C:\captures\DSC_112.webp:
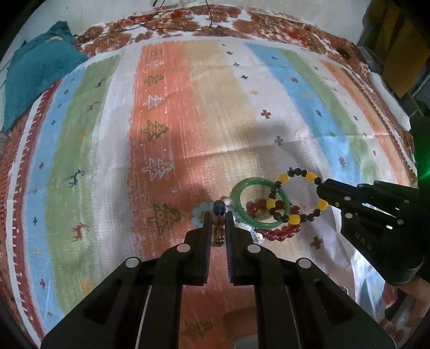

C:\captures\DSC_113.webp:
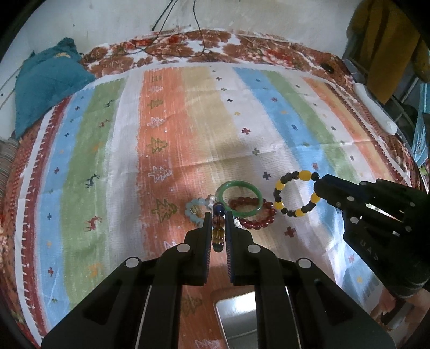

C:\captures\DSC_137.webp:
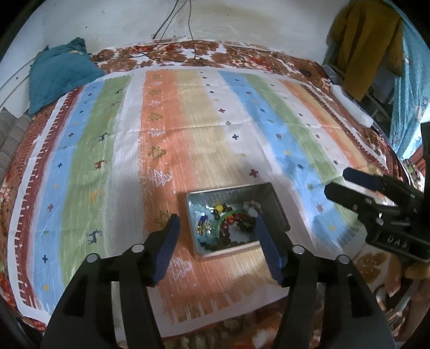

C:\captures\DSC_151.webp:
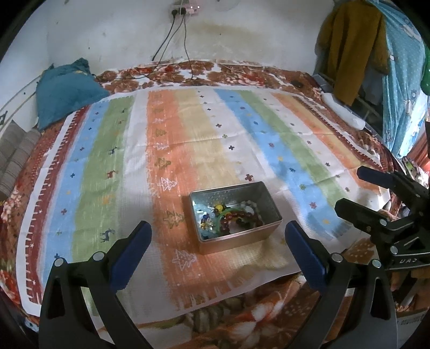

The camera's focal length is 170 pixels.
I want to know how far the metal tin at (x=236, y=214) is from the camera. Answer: approximately 0.310 m
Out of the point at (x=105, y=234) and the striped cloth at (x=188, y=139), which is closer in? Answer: the point at (x=105, y=234)
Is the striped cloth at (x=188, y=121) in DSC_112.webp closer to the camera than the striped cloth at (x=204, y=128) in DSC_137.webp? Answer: yes
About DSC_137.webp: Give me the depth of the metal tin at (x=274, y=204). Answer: approximately 0.251 m
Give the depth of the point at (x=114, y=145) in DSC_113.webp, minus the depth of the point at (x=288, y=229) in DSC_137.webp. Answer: 0.072 m
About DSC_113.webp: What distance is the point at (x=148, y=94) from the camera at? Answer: approximately 0.374 m
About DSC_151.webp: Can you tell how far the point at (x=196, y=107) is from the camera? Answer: approximately 0.579 m
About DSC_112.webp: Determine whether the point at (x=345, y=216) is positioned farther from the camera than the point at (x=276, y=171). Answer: no
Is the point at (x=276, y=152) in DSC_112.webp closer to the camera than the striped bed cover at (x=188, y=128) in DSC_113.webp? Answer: yes
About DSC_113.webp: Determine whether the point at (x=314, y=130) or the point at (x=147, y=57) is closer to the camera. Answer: the point at (x=314, y=130)
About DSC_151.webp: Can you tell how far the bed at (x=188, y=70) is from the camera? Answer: approximately 0.822 m
